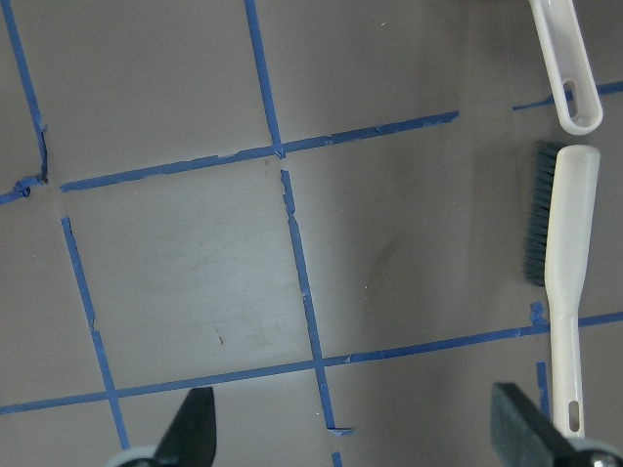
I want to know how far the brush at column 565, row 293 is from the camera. About 42.3 cm.
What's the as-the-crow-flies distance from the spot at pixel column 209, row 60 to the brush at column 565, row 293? About 41.0 cm.
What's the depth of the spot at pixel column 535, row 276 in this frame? About 47.8 cm.
